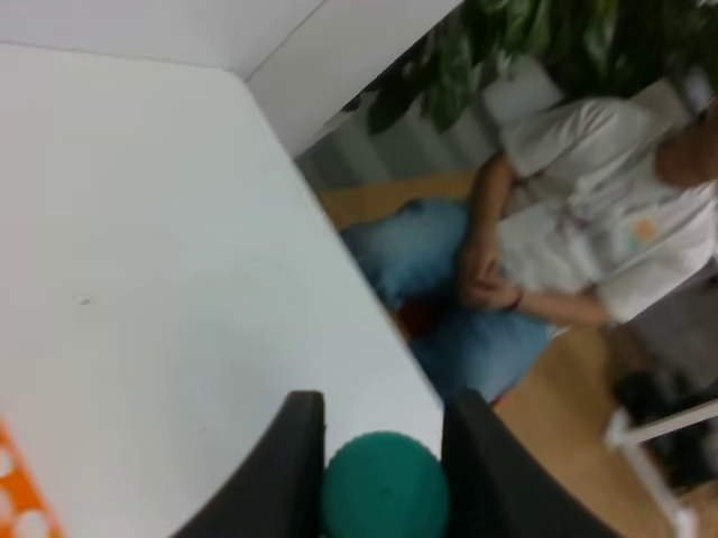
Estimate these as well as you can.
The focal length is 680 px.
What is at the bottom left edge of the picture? It is part of something orange with white dots.
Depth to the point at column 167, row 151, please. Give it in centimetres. About 60.6 cm
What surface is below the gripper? A white tabletop
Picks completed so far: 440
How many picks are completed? 440 picks have been completed so far.
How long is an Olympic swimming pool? An Olympic swimming pool is 50 metres long.
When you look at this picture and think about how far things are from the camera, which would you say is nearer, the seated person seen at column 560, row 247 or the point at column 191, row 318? The point at column 191, row 318
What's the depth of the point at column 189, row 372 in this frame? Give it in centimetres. About 49.9 cm
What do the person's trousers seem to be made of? Blue denim
